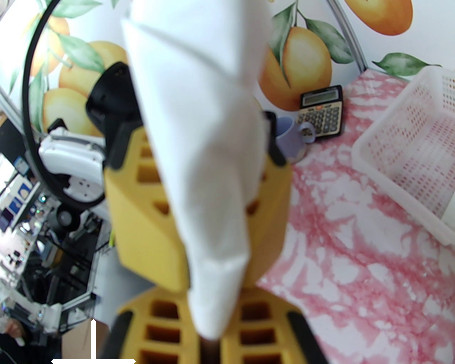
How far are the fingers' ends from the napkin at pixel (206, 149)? 7.2 cm
